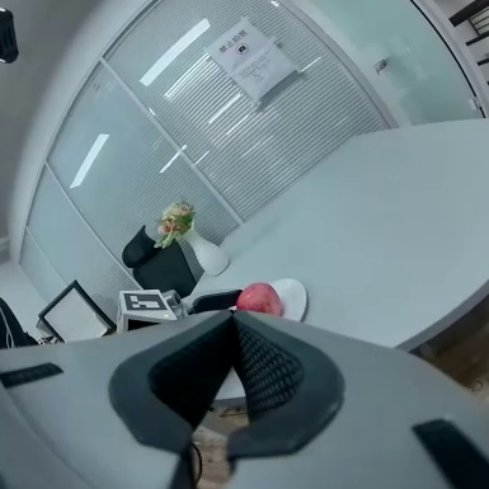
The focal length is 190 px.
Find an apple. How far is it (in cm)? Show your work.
Location: (258, 296)
Edge pixels: (240, 294), (279, 301)
Span in the image = √((279 − 240)² + (301 − 294)²) = 40 px
True span ≈ 6.1 cm
Distance = focal length × true span / span in the image = 190 × 6.1 / 40 = 29.0 cm
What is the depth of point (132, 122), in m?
1.141
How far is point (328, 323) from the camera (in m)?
0.218
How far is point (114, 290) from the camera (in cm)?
165.5
